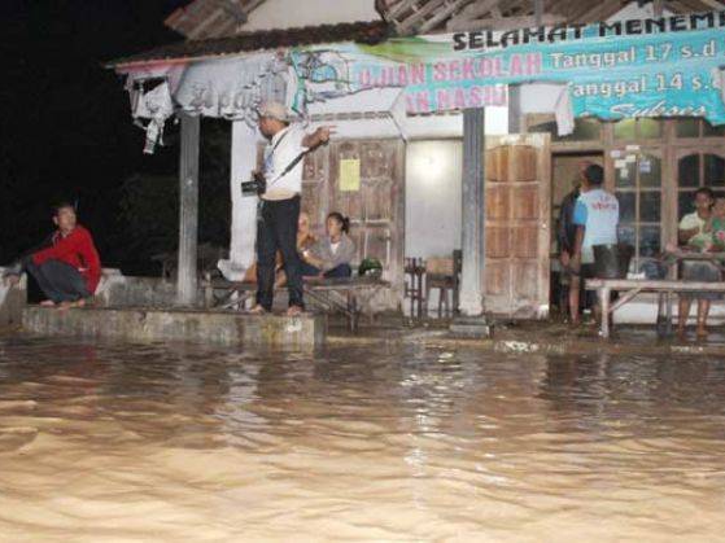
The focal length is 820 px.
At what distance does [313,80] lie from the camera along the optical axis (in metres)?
9.76

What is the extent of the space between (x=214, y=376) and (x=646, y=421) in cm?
286

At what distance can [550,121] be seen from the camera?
453 inches

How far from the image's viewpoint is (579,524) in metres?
2.52

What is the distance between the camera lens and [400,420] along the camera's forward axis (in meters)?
4.14

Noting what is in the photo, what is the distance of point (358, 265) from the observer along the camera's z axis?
467 inches

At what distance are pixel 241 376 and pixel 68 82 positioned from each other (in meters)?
25.2

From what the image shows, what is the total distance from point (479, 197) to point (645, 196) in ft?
10.9

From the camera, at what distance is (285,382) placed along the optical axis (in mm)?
5421

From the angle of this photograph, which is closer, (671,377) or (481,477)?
(481,477)

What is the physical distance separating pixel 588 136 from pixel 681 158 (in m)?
1.26

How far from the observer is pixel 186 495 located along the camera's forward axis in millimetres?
2730

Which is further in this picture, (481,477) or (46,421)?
(46,421)

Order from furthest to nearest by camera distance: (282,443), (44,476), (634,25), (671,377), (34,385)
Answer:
1. (634,25)
2. (671,377)
3. (34,385)
4. (282,443)
5. (44,476)

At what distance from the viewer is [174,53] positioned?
1130 centimetres

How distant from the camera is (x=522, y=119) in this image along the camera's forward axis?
11.6m

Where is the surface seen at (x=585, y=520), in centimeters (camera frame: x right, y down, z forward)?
(69, 77, 256)

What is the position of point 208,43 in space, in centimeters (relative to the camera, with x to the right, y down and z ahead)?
(-224, -332, 1192)

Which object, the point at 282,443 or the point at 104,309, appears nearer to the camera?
the point at 282,443

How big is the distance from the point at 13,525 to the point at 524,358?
18.4ft

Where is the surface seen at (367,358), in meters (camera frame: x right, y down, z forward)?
(0.04, 0.75, 7.14)

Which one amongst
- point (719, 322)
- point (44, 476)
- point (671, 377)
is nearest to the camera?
point (44, 476)

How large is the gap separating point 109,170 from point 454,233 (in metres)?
18.2
